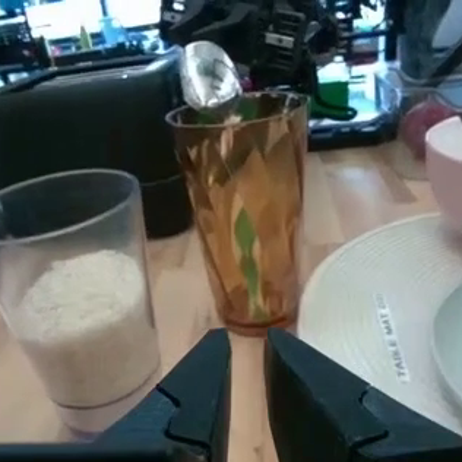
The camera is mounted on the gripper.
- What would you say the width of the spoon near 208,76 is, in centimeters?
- 4.1 centimeters
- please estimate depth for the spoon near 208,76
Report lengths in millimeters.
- 325 millimeters, roughly.
